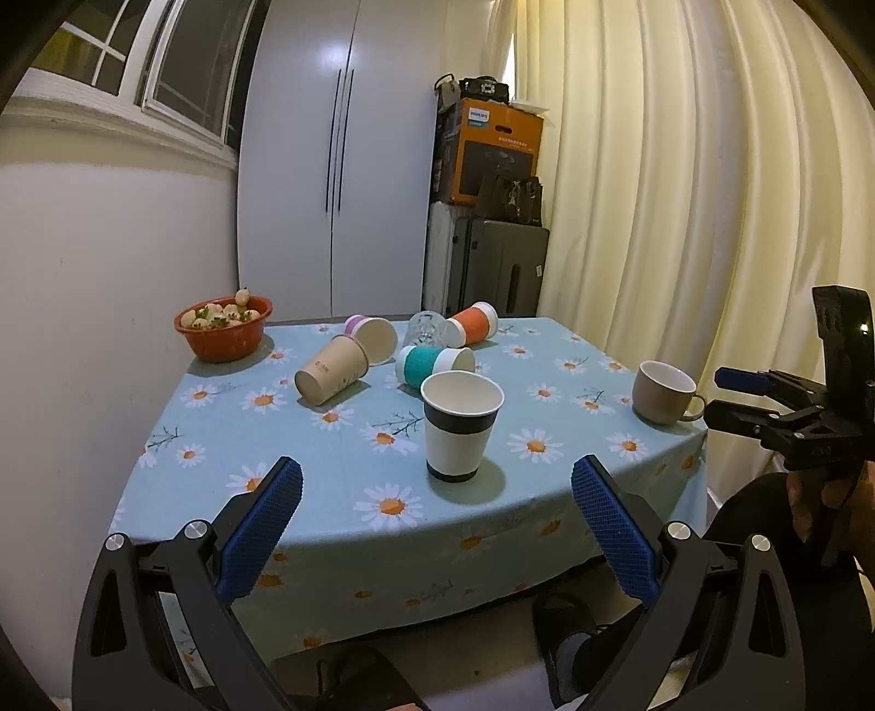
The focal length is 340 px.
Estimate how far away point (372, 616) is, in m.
0.318
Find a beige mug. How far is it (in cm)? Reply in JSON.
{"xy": [663, 391], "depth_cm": 39.6}
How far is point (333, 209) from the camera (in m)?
1.516
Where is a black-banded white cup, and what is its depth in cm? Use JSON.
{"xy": [457, 428], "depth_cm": 28.0}
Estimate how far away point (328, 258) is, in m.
1.623
